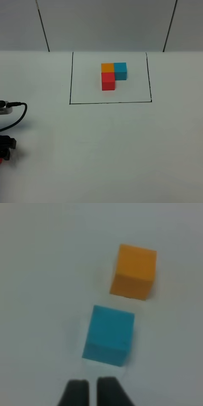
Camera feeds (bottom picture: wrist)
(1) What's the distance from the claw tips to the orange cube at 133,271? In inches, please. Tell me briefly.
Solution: Around 10.9 inches to the orange cube at 133,271.
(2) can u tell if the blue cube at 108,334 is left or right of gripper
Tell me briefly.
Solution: Right, as far as I can tell.
